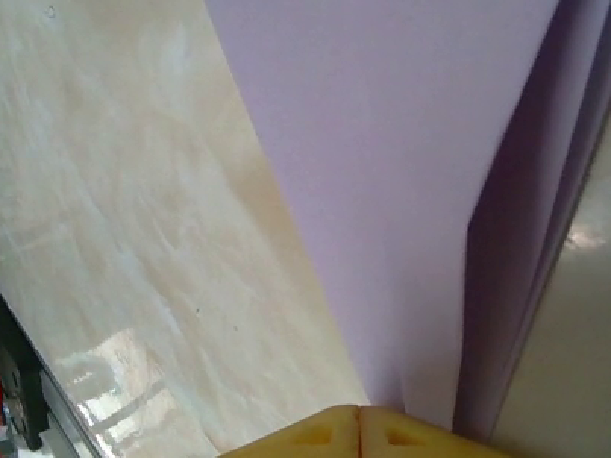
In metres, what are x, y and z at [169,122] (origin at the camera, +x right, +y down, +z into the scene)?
(-0.029, -0.023, 0.130)

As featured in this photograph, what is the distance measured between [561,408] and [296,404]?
61 mm

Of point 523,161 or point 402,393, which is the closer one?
point 523,161

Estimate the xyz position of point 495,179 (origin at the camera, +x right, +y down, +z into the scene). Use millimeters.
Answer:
(22, -6, 68)

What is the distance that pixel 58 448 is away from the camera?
1.058 feet

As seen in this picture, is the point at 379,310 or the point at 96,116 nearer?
the point at 379,310

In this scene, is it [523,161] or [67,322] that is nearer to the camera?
[523,161]

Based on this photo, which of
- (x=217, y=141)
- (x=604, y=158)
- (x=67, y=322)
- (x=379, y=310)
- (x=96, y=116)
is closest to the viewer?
(x=604, y=158)

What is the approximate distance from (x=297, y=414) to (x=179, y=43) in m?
0.077

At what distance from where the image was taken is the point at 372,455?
0.074m

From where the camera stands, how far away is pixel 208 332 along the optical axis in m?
0.142

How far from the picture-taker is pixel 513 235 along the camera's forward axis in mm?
68

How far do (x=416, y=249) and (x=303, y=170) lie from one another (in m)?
0.025

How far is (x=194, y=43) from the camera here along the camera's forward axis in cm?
11.3

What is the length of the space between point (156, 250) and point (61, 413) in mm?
195

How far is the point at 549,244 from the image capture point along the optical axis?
0.064 metres

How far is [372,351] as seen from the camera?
0.093 meters

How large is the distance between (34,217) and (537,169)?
221 millimetres

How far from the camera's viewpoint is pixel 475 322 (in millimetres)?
76

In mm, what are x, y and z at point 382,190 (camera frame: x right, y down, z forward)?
(11, -5, 83)

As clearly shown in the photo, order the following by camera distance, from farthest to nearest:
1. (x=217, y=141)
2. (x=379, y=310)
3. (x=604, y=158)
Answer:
(x=217, y=141)
(x=379, y=310)
(x=604, y=158)

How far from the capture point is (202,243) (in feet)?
0.436

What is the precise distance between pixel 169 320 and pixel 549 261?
116 mm
